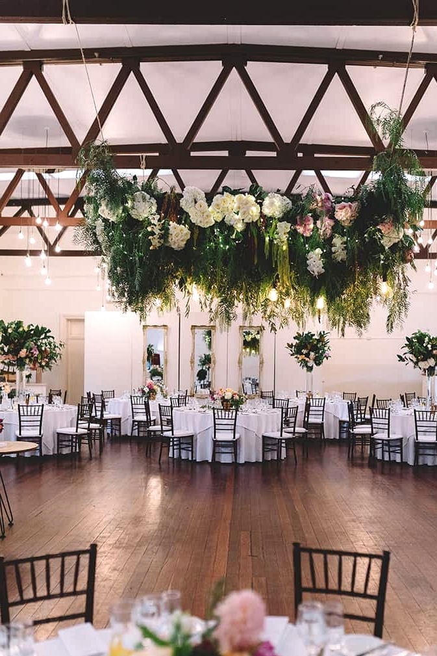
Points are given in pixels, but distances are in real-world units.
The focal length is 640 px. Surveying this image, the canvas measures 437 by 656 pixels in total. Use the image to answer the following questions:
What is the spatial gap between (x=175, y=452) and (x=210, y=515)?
4042mm

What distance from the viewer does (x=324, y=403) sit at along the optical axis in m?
13.1

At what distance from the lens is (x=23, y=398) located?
11.7 m

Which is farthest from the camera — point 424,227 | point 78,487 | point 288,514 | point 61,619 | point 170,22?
point 424,227

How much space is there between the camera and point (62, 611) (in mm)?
4395

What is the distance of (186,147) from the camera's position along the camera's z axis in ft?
27.9

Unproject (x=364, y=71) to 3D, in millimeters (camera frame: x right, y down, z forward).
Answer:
(1972, -3454, 8680)

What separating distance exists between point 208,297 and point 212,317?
0.47ft

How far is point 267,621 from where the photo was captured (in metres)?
2.31

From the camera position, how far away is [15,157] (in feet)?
27.8

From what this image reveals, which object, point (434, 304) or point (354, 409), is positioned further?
point (434, 304)

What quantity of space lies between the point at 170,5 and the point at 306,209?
2.13 metres

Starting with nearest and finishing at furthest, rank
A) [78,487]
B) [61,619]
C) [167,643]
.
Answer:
1. [167,643]
2. [61,619]
3. [78,487]

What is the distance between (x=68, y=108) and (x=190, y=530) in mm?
6589

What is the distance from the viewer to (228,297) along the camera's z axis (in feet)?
9.43

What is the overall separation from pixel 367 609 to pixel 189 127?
8.31 meters

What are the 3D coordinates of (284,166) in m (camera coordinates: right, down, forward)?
(0.89, -2.19, 8.70)

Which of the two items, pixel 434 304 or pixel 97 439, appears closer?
pixel 97 439

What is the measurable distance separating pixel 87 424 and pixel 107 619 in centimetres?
737

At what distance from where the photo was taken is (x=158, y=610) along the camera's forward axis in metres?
1.86

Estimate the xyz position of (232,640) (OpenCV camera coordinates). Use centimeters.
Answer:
(3, 69, 142)

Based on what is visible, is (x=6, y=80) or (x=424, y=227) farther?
(x=424, y=227)

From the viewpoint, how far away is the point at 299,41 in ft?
27.3
